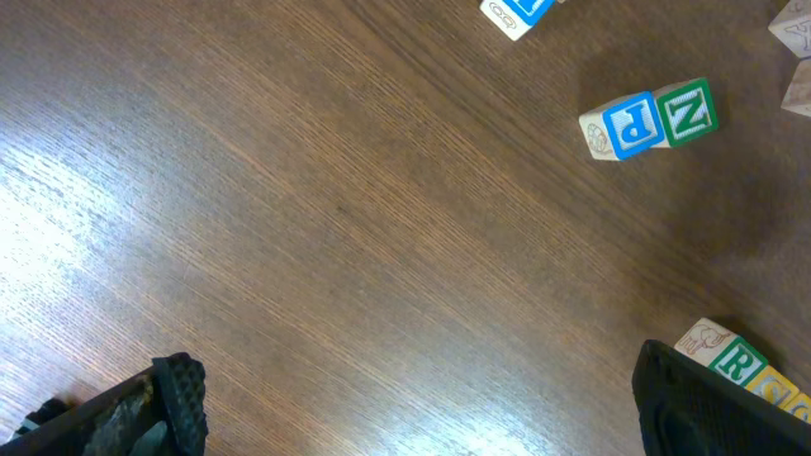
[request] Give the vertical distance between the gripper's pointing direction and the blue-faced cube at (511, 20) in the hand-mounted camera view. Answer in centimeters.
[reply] 7.6cm up
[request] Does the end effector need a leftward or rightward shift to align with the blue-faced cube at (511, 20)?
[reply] right
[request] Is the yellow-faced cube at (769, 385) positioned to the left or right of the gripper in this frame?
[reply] right
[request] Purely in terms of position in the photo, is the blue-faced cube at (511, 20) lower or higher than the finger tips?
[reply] higher
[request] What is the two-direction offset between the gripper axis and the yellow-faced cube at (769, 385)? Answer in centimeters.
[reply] 23.5cm right, 13.4cm down
